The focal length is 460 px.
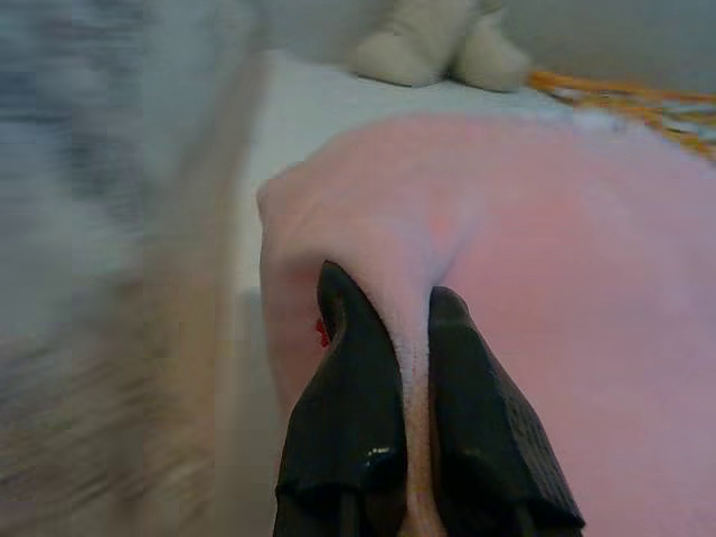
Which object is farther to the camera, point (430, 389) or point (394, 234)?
point (394, 234)

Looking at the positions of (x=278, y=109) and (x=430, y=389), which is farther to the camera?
(x=278, y=109)

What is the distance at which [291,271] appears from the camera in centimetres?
11.3

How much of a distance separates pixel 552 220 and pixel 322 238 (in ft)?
0.258

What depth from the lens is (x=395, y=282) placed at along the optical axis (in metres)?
0.076

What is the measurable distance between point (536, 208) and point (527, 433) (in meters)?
0.097

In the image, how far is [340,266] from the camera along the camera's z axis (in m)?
0.087

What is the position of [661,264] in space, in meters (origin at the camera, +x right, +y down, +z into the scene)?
(0.090, -0.002, 0.136)

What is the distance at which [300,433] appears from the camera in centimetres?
6.1

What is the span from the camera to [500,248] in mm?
125

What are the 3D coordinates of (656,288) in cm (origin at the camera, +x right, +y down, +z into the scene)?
(8.4, 0.5, 13.0)

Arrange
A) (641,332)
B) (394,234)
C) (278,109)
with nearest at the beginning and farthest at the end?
(394,234), (641,332), (278,109)

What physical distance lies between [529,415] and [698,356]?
85mm

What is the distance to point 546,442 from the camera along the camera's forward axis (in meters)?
0.062

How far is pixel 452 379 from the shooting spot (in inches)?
2.55

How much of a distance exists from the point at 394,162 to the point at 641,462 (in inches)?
4.35

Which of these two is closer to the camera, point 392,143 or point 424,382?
point 424,382

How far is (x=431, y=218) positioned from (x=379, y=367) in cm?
6.2

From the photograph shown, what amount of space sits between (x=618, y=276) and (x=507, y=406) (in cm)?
8.7

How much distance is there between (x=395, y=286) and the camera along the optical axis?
0.076 m

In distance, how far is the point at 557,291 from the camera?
120 millimetres

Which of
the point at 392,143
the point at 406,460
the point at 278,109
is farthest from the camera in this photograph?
the point at 278,109

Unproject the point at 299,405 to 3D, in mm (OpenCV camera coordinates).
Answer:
(-9, 19, 64)
